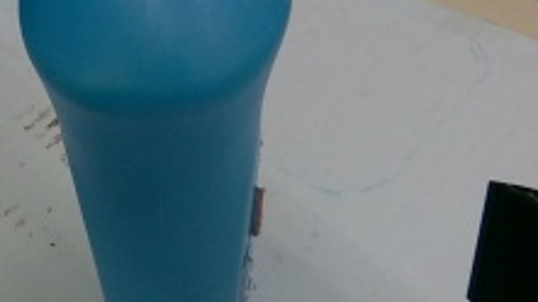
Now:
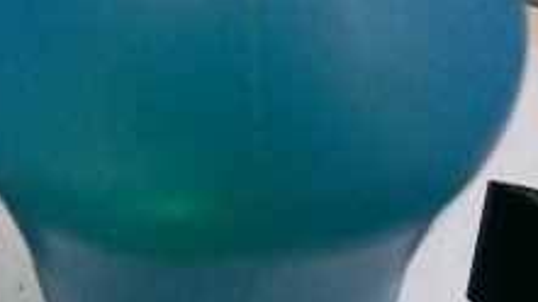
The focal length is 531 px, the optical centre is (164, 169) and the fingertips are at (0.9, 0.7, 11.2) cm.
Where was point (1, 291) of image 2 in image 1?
[34, 211]
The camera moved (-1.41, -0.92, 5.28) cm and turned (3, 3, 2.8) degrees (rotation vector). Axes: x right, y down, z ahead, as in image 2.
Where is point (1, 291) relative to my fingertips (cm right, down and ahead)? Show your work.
Match in image 1: (34, 211)
Lens distortion: small
Without the rotation = (34, 211) rotated by (-3, -3, -2.8) degrees = (6, 247)
Shift in y = 247 - 291 = -44 px
Pixels from centre = 247 - 169 = 78 px
Depth = (focal length · move down - pixels from centre · move ahead) / shift = (531 · (-0.92) - 78 · 5.28) / (-44) = (-488.52 - 411.84) / (-44) = -900.36 / (-44) = 20.5 cm
Right of the camera = (x - centre x) · depth / focal length = (1 - 164) · 20.5 / 531 = -6.3 cm
Down from the camera = (y - centre y) · depth / focal length = (291 - 169) · 20.5 / 531 = 4.7 cm
From the fingertips = (right, down, depth) - fingertips = (-6.3, 4.7, 20.5) - (0.9, 0.7, 11.2) = (-7.2, 4.0, 9.3) cm
Would the fingertips close on that exact spot? no
